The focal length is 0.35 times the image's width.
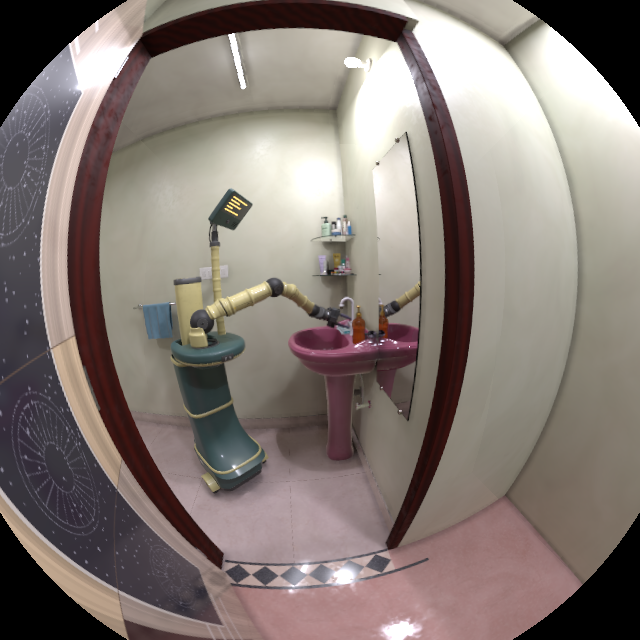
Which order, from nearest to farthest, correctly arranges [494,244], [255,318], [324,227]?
[494,244]
[324,227]
[255,318]

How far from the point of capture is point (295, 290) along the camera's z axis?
44.96 inches

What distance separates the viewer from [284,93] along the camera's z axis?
1.031m

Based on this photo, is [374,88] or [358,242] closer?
[374,88]

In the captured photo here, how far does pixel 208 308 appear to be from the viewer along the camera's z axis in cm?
90.7

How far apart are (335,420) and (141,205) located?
217.4 centimetres

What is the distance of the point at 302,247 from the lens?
1.484m

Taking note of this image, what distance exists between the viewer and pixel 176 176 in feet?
4.066

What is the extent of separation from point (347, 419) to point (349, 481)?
42.0cm

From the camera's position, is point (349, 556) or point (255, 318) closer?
point (349, 556)

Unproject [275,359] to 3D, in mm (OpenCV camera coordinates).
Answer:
(-327, 290, 1616)

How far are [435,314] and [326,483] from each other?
3.995 ft

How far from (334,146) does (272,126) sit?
1.694 ft

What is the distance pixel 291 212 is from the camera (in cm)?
142.6

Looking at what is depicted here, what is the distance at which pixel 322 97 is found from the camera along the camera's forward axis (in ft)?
3.626

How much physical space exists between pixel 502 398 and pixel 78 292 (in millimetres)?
1119

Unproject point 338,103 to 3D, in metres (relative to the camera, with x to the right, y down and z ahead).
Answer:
(0.145, -1.699, 1.180)

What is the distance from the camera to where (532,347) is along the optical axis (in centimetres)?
47.5

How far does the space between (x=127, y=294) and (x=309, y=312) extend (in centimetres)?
152.8

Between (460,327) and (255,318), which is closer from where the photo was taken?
(460,327)

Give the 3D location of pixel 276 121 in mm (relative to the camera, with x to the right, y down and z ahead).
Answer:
(-339, -1545, 1248)

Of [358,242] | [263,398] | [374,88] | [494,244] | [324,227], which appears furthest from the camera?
[263,398]

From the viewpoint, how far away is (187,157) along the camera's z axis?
1217 mm
